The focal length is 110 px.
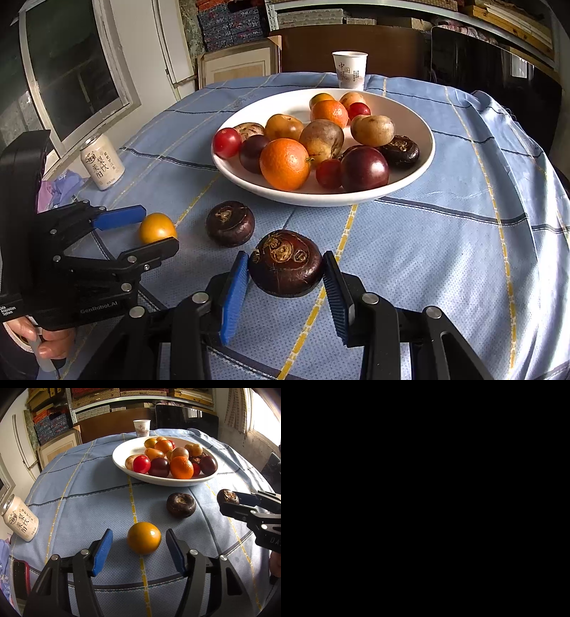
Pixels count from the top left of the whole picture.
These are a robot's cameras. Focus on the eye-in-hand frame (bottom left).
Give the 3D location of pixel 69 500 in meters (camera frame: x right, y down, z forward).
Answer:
(-0.142, -0.007, 0.189)

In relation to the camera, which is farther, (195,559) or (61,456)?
(61,456)

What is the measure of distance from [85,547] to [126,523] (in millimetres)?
70

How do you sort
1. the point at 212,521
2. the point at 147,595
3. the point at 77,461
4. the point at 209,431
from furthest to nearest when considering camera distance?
the point at 209,431 > the point at 77,461 > the point at 212,521 > the point at 147,595

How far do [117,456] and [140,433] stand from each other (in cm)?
24.3

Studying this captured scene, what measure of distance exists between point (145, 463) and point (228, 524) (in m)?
0.17

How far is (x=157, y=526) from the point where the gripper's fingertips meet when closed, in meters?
0.03

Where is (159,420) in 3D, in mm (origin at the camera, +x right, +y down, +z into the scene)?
(223, -904, 900)

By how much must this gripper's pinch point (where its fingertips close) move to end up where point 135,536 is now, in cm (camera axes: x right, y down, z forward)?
(-0.3, -0.3, -2.7)

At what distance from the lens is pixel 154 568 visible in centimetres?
10.8

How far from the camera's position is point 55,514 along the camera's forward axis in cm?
16.9

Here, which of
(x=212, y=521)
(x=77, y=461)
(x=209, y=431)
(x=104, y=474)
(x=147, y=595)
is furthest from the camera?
(x=209, y=431)

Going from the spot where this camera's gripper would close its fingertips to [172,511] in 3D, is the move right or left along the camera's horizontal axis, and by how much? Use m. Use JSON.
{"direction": "right", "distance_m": 0.045}

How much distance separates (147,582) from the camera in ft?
0.32

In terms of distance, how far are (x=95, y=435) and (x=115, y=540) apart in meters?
1.25

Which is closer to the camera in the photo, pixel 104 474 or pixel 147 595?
pixel 147 595

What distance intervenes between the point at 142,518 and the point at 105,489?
0.10m

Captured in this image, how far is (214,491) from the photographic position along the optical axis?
0.580 ft

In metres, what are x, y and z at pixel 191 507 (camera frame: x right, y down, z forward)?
(0.069, 0.004, 0.131)

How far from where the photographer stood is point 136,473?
0.530 feet

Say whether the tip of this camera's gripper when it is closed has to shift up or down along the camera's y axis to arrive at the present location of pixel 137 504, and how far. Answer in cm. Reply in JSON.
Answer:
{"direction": "up", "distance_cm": 3.4}

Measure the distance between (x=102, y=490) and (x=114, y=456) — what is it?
7.9cm

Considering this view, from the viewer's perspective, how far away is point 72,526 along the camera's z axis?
0.15 m

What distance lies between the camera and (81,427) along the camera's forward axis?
0.85 metres

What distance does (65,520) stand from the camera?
159 mm

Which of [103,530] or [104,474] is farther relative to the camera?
[104,474]

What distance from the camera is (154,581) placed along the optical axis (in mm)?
98
